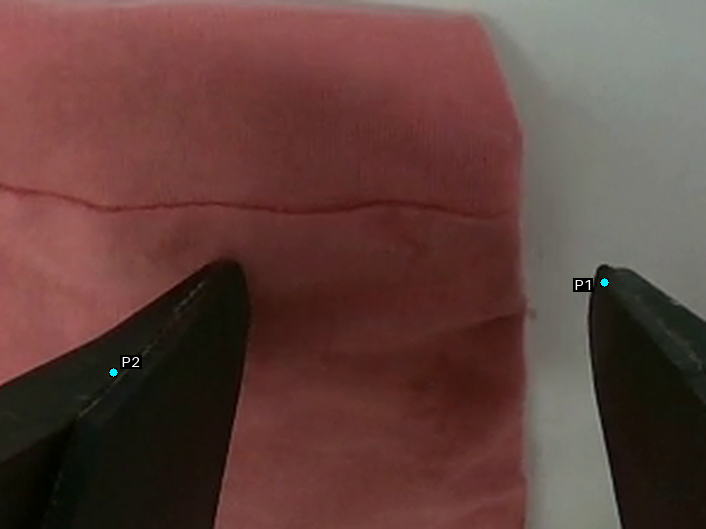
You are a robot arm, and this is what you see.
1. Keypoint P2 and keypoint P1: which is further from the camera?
keypoint P1
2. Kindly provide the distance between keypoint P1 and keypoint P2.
68 mm
